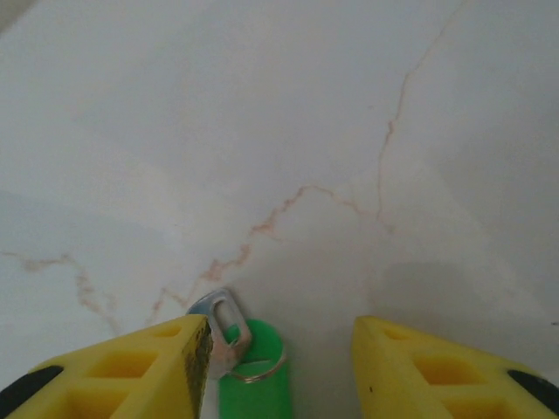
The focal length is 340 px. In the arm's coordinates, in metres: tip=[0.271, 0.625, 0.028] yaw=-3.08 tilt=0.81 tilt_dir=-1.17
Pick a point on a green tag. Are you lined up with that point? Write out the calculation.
Green tag: at (255, 380)
Where the gripper would land if it went straight down: (292, 330)
Gap right in the picture: about -0.010 m
Gap up in the picture: about -0.013 m
Picture right, in the arm's axes = (cos(yaw), sin(yaw)) = (cos(-3.08), sin(-3.08)) = (-0.998, -0.062)
Picture up, in the arm's axes = (-sin(yaw), cos(yaw)) = (0.062, -0.998)
Move = gap right * picture right + gap up * picture up = -0.010 * (-0.998, -0.062) + (-0.013) * (0.062, -0.998) = (0.009, 0.014) m
Goal = tip + move = (0.271, 0.625) + (0.009, 0.014) = (0.280, 0.639) m
Length of the move = sqrt(0.009^2 + 0.014^2) = 0.017 m
Lined up (within 0.02 m)? 0.017 < 0.02, so yes
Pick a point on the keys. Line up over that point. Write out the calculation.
Keys: at (223, 324)
Where the gripper would land if it went straight down: (292, 330)
Gap right in the picture: about -0.022 m
Gap up in the picture: about 0.001 m
Picture right, in the arm's axes = (cos(yaw), sin(yaw)) = (cos(-3.08), sin(-3.08)) = (-0.998, -0.062)
Picture up, in the arm's axes = (-sin(yaw), cos(yaw)) = (0.062, -0.998)
Move = gap right * picture right + gap up * picture up = -0.022 * (-0.998, -0.062) + 0.001 * (0.062, -0.998) = (0.022, 0.000) m
Goal = tip + move = (0.271, 0.625) + (0.022, 0.000) = (0.293, 0.625) m
Length of the move = sqrt(0.022^2 + 0.000^2) = 0.022 m
Already lined up (within 0.02 m)? 0.022 >= 0.02, so no
